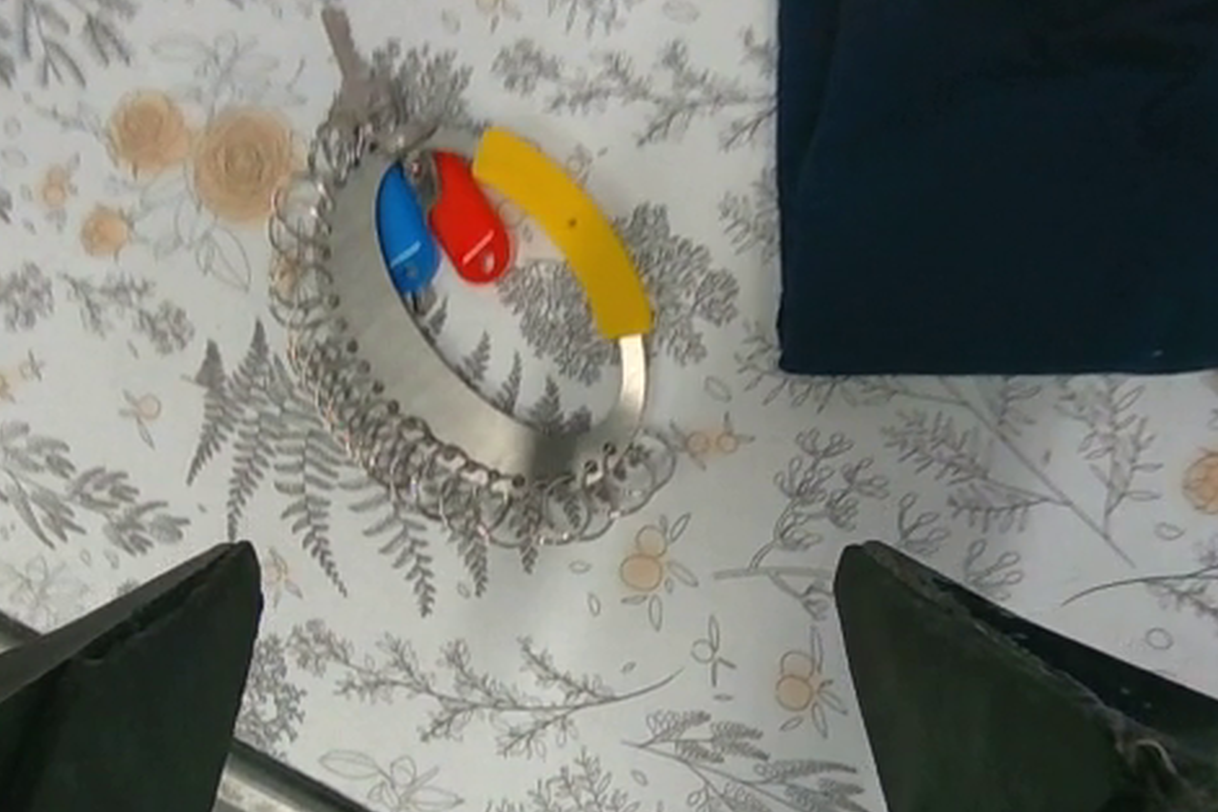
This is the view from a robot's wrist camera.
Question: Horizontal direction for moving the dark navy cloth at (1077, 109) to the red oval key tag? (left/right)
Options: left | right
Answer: left

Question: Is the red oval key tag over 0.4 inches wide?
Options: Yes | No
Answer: Yes

